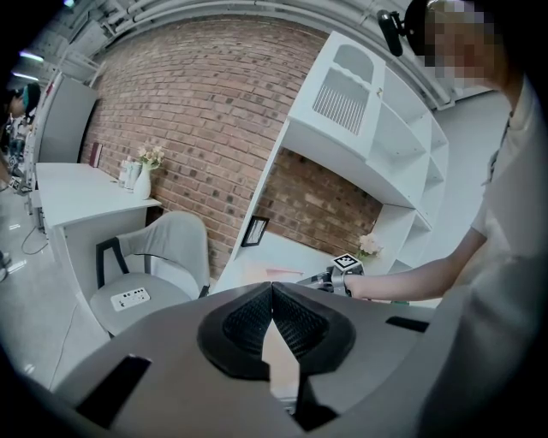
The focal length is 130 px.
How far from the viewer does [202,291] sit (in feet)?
1.284

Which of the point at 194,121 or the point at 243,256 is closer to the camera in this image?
the point at 243,256

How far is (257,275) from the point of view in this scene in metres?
0.321

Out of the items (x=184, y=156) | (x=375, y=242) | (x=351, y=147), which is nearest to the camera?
(x=351, y=147)

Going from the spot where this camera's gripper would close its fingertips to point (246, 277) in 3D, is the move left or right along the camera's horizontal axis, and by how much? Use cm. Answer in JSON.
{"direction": "left", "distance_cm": 7.3}

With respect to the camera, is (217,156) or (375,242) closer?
(375,242)

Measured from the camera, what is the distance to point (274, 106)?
593 millimetres

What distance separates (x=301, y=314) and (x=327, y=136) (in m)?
0.456

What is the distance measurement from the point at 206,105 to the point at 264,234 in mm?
837

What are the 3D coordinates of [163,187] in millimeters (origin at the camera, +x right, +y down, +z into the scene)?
(-675, -195, 659)

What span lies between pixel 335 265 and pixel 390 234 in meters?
0.516

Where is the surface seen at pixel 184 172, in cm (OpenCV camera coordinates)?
(-51.2, -27.3, 64.9)

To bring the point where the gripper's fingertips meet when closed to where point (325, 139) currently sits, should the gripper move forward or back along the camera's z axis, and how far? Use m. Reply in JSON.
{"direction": "forward", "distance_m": 0.256}

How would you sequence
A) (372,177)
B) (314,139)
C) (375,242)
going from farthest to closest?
(375,242) → (372,177) → (314,139)

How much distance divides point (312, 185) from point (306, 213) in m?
0.165

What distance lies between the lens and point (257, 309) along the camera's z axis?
0.269 ft

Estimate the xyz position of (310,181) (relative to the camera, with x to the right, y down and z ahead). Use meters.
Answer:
(0.215, -0.209, 0.695)

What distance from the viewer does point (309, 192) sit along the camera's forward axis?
708 mm

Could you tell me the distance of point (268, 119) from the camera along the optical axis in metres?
0.609

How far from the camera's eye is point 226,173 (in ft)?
2.177

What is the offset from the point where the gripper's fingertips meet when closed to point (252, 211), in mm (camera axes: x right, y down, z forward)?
(-71, -76, 295)

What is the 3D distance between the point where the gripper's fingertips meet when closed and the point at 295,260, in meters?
0.601

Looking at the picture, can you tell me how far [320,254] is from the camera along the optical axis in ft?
2.313

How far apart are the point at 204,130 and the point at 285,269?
0.824 m

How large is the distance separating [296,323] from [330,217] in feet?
2.474

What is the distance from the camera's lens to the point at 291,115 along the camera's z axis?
0.328 metres

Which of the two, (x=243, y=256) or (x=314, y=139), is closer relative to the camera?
(x=314, y=139)
